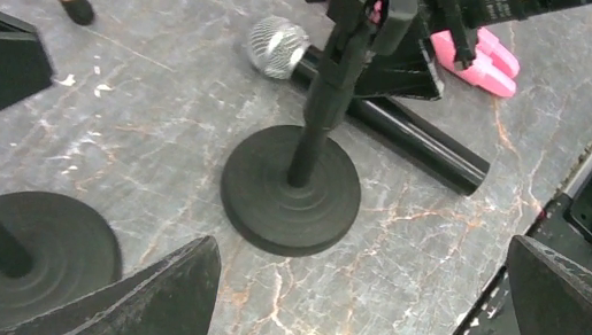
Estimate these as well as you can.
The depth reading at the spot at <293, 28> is 45 centimeters.
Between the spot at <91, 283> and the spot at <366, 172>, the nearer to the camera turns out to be the spot at <91, 283>.
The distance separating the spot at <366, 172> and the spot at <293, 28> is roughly 14 centimeters.
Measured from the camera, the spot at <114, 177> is 38 centimeters away.
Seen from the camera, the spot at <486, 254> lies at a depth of 40 centimeters.
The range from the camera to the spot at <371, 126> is 43 centimeters.
